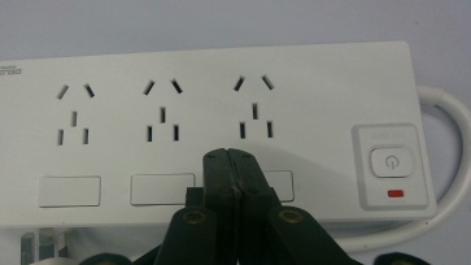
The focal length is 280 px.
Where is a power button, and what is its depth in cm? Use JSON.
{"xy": [391, 159], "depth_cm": 12.2}
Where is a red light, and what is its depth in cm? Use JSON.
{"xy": [393, 192], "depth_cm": 11.9}
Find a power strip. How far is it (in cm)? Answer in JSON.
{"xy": [104, 125], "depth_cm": 13.6}
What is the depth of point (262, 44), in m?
0.165
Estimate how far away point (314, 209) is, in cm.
12.2
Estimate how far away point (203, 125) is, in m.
0.132
